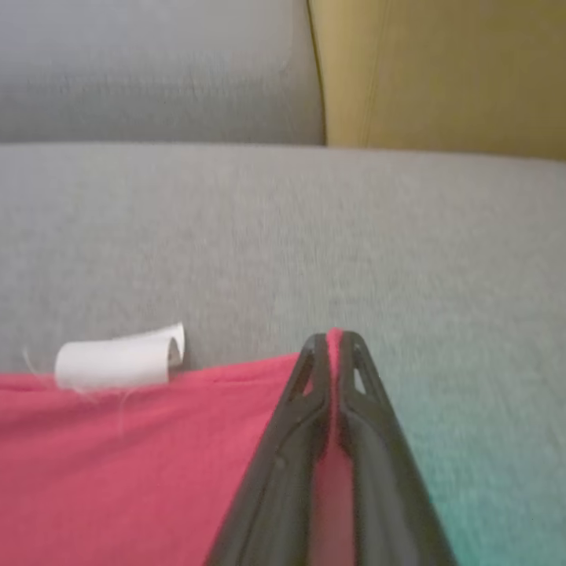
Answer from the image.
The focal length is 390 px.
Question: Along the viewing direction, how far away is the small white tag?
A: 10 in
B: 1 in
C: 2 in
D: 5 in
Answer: D

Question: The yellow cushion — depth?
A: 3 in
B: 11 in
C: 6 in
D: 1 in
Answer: B

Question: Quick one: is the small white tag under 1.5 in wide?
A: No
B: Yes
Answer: B

